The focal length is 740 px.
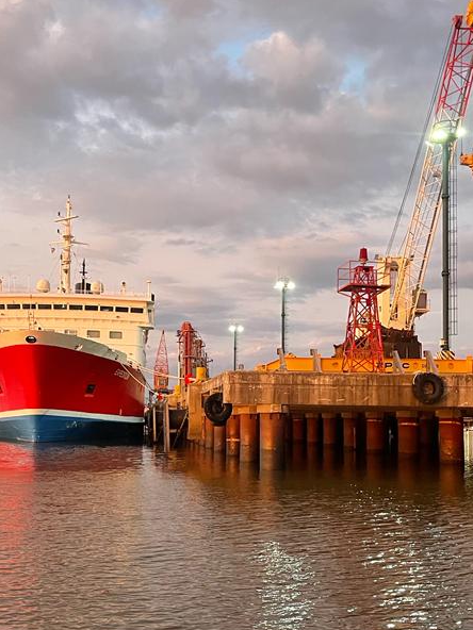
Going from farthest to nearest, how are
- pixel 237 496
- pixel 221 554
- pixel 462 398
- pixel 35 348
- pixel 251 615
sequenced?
pixel 35 348 > pixel 462 398 > pixel 237 496 > pixel 221 554 > pixel 251 615

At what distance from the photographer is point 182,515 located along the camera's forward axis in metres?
21.2

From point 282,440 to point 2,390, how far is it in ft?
98.7

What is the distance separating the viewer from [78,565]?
14.5m

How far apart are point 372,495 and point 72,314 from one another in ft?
141

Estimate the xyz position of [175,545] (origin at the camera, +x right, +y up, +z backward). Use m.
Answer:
(-1.41, -5.34, -16.67)

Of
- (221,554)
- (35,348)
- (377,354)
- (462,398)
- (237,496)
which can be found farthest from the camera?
(35,348)

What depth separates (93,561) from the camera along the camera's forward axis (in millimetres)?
14866

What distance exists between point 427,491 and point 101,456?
25.1 m

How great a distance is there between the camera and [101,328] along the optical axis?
63421 mm

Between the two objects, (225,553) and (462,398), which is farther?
(462,398)

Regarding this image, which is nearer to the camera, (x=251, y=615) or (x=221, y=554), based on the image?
(x=251, y=615)

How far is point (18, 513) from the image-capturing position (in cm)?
2160

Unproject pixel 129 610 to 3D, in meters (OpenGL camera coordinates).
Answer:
(-1.67, -4.63, -11.19)

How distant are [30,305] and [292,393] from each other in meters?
39.0

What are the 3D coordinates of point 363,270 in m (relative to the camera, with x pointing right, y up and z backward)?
(6.55, 2.21, -38.46)

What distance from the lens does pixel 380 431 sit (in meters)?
37.2

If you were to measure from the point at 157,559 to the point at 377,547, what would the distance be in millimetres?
4913

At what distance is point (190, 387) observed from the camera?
176 ft

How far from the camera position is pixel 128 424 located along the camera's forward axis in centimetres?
5901

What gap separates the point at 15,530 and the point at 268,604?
9512 millimetres

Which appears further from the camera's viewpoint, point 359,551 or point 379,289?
point 379,289

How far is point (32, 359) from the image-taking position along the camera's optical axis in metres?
48.4
